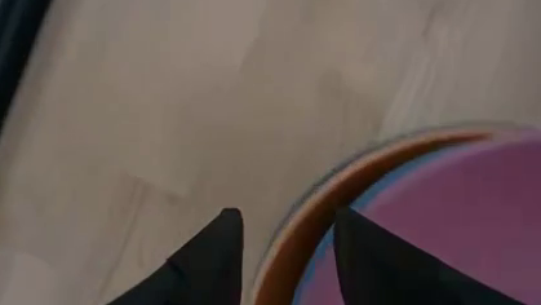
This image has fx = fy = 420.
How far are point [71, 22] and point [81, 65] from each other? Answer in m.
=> 0.027
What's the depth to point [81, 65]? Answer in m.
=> 0.247
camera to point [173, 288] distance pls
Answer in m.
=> 0.063
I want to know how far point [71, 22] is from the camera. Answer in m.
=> 0.248
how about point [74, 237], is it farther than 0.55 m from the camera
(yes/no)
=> No.
